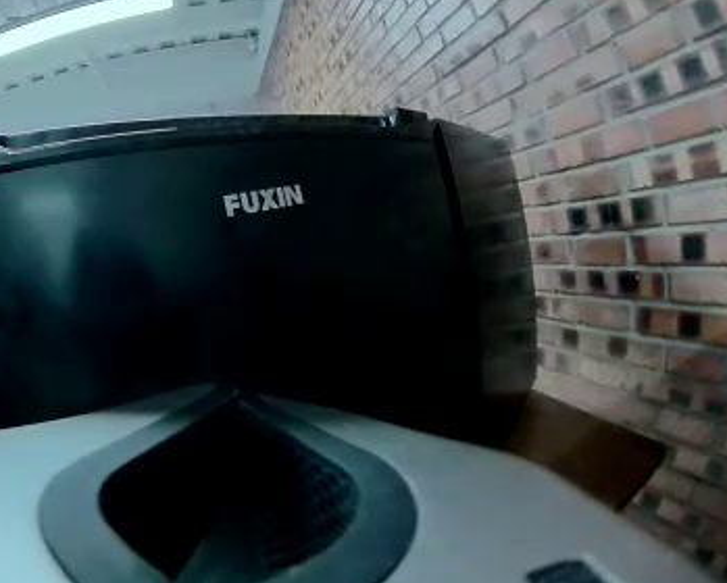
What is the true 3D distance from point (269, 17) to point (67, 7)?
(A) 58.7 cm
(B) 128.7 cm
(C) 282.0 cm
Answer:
B
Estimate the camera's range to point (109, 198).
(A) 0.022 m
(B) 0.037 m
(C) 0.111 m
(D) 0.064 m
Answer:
C
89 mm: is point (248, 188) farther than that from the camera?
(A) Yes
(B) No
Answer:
A
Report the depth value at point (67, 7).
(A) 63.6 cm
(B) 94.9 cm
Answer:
A
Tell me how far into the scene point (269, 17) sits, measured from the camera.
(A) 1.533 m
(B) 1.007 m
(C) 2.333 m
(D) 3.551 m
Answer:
A
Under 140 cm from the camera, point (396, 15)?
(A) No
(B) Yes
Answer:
B
